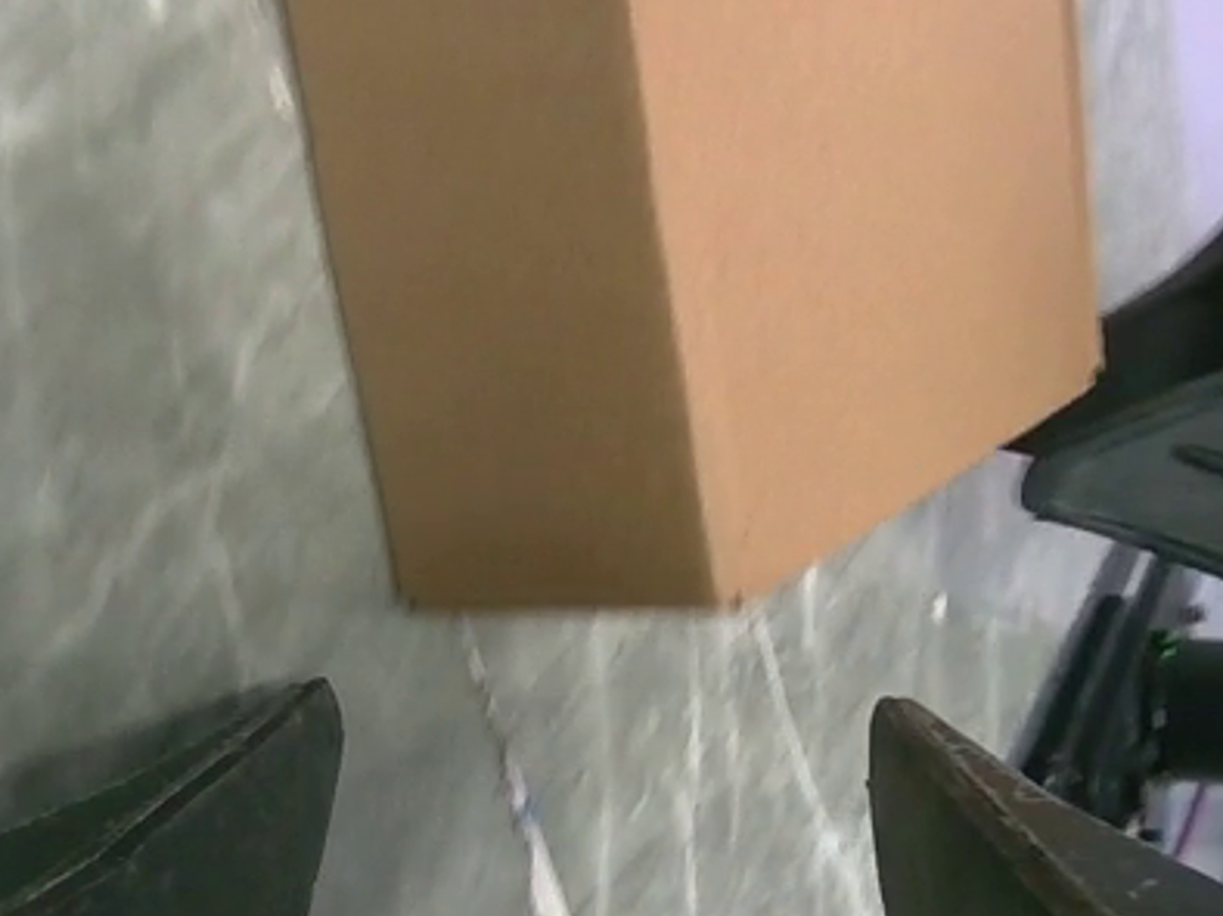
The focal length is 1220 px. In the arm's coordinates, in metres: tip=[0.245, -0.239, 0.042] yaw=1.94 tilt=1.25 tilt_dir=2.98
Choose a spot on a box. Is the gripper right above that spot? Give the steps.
Box: at (693, 116)
Spot straight below the gripper: (401, 712)
Error right in the image: about -0.010 m, ignoring height (the point only appears right of the landing spot because of the viewpoint)
Error up in the image: about 0.067 m
Image right, in the arm's axes = (cos(yaw), sin(yaw)) = (cos(1.94), sin(1.94)) = (-0.361, 0.933)
Image up, in the arm's axes = (-sin(yaw), cos(yaw)) = (-0.933, -0.361)
Move = error right * image right + error up * image up = -0.010 * (-0.361, 0.933) + 0.067 * (-0.933, -0.361) = (-0.059, -0.034) m
New position = tip + move = (0.245, -0.239) + (-0.059, -0.034) = (0.186, -0.273) m
Length of the move = sqrt((-0.059)^2 + (-0.034)^2) = 0.068 m
Lined up (within 0.02 m)? 0.068 >= 0.02, so no
